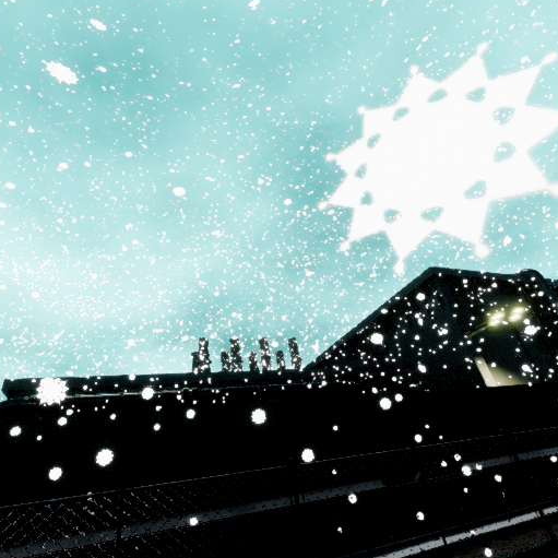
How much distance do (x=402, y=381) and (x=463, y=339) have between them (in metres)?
8.27

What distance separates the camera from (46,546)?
7.22m

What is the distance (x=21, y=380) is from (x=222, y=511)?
2095cm

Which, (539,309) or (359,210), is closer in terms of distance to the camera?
(359,210)

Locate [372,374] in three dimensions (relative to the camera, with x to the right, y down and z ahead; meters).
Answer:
(8.96, 8.92, 33.66)

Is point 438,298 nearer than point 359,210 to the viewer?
No

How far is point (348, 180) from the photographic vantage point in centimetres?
22

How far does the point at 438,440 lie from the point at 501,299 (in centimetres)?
2532

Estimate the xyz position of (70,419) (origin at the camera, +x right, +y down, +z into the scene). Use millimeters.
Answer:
(-5107, 3436, 8584)

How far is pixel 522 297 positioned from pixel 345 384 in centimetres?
1840

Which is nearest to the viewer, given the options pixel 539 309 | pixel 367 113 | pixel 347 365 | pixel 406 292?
pixel 367 113

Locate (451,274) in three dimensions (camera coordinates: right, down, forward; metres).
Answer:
(14.59, -0.45, 29.78)

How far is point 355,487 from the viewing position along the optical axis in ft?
33.4

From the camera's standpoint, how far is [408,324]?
32671mm

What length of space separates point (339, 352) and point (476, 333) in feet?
55.9

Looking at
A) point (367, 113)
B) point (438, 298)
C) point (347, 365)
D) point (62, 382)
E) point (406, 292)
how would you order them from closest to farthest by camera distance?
point (367, 113), point (62, 382), point (438, 298), point (406, 292), point (347, 365)

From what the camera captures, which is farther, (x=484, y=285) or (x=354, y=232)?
(x=484, y=285)

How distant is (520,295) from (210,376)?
29.0 meters

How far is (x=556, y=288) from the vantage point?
119 ft

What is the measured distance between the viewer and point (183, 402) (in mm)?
25437

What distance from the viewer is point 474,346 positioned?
87.6 ft

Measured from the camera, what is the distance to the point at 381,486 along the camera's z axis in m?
10.4

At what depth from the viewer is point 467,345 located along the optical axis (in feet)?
87.1
